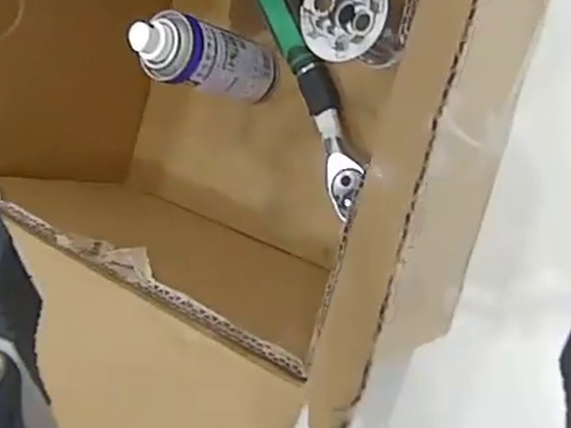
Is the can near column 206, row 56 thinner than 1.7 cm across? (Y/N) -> N
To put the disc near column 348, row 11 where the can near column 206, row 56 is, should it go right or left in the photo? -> Left
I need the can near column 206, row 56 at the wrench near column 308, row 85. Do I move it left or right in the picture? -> Right
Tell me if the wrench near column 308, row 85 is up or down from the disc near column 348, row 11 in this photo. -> Down
